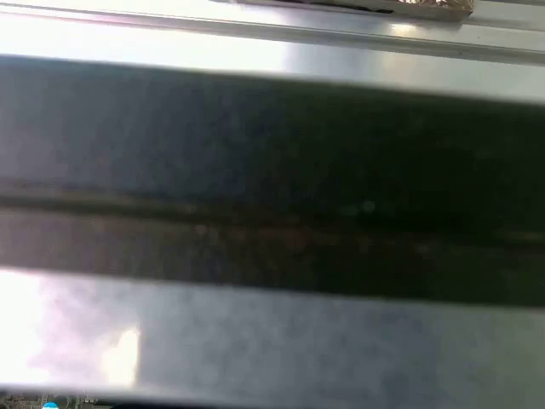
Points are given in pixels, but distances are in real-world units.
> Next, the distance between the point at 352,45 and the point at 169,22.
112 mm
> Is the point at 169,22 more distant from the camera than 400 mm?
nope
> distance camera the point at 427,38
204 mm
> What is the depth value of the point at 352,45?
205 mm
